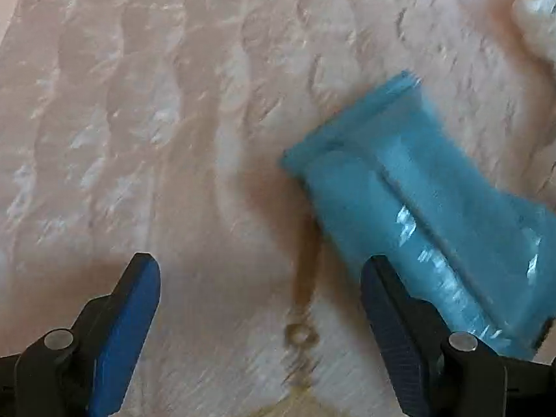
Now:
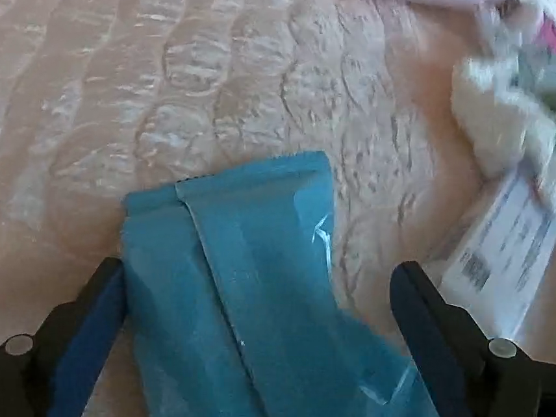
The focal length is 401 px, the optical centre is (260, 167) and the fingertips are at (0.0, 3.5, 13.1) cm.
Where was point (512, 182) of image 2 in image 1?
out of view
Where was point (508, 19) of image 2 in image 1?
out of view
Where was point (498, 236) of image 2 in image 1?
out of view
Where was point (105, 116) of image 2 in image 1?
[276, 72]
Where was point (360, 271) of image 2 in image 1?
[496, 169]
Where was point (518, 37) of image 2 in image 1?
out of view
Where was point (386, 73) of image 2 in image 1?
[465, 13]
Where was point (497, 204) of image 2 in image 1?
out of view
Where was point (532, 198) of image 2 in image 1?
out of view
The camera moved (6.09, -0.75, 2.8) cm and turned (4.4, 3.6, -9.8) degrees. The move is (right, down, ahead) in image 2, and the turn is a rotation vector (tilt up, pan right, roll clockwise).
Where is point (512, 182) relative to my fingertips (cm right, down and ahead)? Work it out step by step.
Same point in image 1: out of view, so can't triangulate
Depth ≈ 16.7 cm
Right of the camera ≈ 12.2 cm
Down from the camera ≈ 0.7 cm
Offset = (right, down, depth) - fingertips = (12.2, 0.7, 16.7) - (0.0, 3.5, 13.1) = (12.2, -2.8, 3.6) cm
Between the fingers? no
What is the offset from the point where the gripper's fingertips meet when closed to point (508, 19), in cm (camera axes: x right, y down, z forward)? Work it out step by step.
Same point in image 1: out of view, so can't triangulate
Depth ≈ 23.3 cm
Right of the camera ≈ 17.7 cm
Down from the camera ≈ -10.6 cm
Offset = (right, down, depth) - fingertips = (17.7, -10.6, 23.3) - (0.0, 3.5, 13.1) = (17.7, -14.1, 10.2) cm
Between the fingers? no
